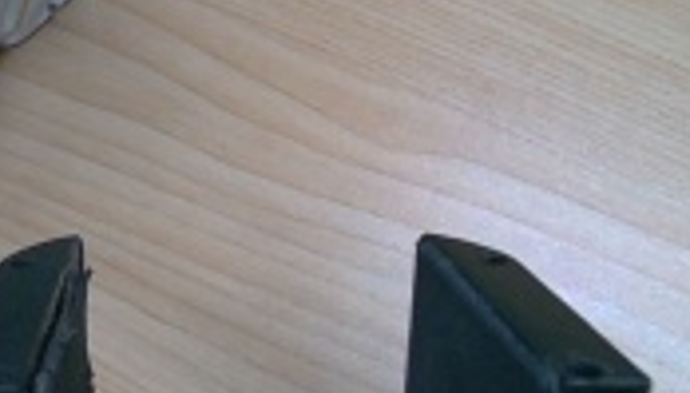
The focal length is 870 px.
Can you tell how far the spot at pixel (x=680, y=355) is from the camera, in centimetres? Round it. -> The distance from the camera to the spot at pixel (x=680, y=355) is 21cm.
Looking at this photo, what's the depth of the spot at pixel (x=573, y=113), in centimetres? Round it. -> The camera is separated from the spot at pixel (x=573, y=113) by 24cm.
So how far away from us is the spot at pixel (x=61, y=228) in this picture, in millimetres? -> The distance between the lens and the spot at pixel (x=61, y=228) is 210mm.
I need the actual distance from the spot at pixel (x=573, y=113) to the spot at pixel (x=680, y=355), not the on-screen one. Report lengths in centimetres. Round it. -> The 3D distance between the spot at pixel (x=573, y=113) and the spot at pixel (x=680, y=355) comes to 6cm.
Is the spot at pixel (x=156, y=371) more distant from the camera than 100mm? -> Yes
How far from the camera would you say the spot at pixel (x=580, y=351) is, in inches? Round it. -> Seen from the camera, the spot at pixel (x=580, y=351) lies at a depth of 3in.
